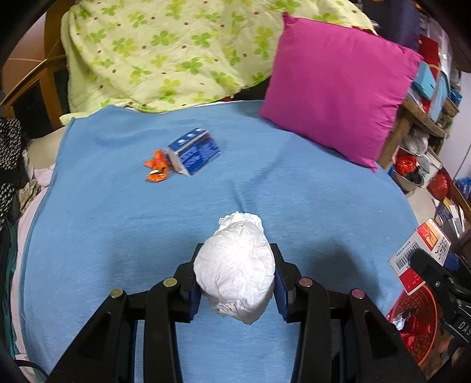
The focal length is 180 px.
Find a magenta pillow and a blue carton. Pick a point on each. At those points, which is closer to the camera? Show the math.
Magenta pillow: pixel (338, 88), depth ~ 29.4 cm
Blue carton: pixel (194, 152), depth ~ 32.8 cm
Compare the depths: 29.4 < 32.8
Closer: magenta pillow
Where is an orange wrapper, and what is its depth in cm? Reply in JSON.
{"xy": [157, 166], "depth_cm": 32.2}
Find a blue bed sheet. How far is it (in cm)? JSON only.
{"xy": [118, 236], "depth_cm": 24.5}
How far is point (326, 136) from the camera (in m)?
0.392
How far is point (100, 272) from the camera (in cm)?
20.0
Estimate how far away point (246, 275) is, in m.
0.081
